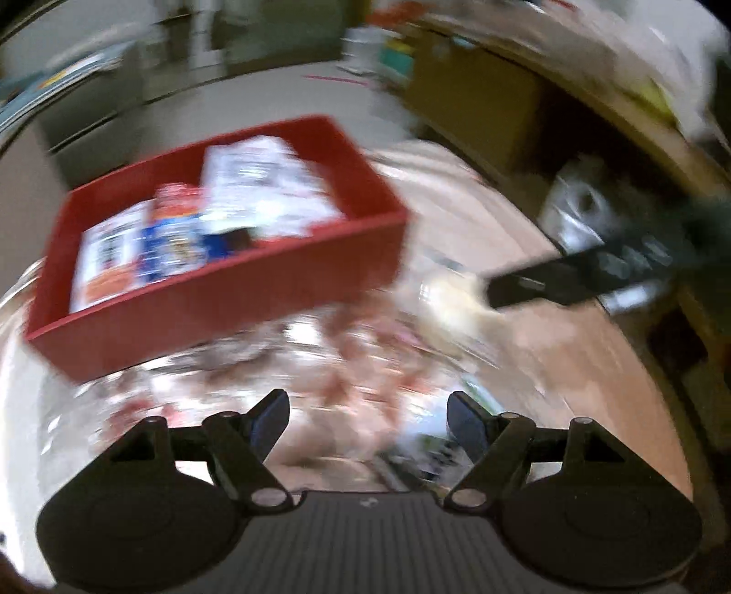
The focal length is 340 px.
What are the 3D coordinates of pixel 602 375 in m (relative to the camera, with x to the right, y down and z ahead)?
(0.192, 0.048, 0.228)

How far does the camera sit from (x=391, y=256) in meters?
0.223

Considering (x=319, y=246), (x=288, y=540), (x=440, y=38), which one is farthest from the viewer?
(x=440, y=38)

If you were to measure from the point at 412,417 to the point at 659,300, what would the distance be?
51.9cm

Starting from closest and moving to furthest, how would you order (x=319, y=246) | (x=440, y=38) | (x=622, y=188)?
1. (x=319, y=246)
2. (x=622, y=188)
3. (x=440, y=38)

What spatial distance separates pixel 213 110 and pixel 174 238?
118.1 cm

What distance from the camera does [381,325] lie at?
0.236m

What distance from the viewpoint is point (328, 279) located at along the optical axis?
8.52 inches

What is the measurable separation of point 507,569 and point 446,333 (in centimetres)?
16.4

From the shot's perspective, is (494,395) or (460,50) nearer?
(494,395)

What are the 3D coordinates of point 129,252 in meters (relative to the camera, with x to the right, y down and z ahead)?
(-0.179, -0.049, 0.206)

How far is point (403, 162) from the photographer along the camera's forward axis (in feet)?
1.180

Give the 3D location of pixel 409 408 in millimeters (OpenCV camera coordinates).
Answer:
(26, 57, 206)

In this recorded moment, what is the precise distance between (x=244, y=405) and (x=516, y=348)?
0.193m

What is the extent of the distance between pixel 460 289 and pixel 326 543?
0.184 meters

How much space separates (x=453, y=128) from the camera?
68.1 centimetres

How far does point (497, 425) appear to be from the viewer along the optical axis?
101 mm

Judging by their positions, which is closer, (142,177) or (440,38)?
(142,177)

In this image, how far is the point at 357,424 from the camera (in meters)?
0.198

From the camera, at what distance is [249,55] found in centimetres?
124.4

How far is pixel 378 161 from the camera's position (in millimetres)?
358

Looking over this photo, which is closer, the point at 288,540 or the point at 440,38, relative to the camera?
the point at 288,540

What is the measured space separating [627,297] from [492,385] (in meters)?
0.393
